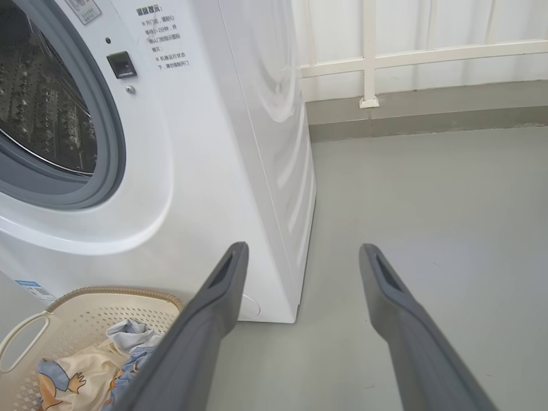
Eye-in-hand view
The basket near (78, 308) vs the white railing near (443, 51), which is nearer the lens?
the basket
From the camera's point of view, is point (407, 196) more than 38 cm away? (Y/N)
Y
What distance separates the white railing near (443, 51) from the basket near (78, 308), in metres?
around 1.160 m
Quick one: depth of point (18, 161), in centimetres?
around 45.0 cm
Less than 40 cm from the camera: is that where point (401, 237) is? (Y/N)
N
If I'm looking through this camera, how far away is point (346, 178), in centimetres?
around 82.9 cm
